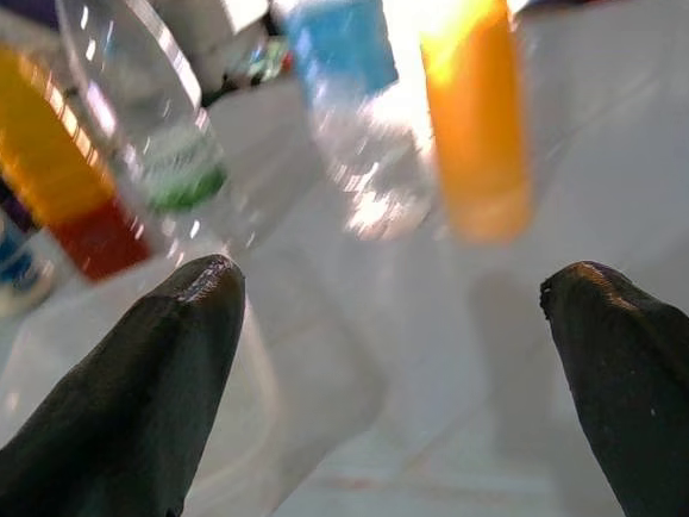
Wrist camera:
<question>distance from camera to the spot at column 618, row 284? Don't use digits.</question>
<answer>eight centimetres</answer>
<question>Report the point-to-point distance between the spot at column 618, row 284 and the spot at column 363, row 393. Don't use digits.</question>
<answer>fifteen centimetres</answer>
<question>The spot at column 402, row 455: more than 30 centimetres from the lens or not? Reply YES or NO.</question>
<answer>NO</answer>
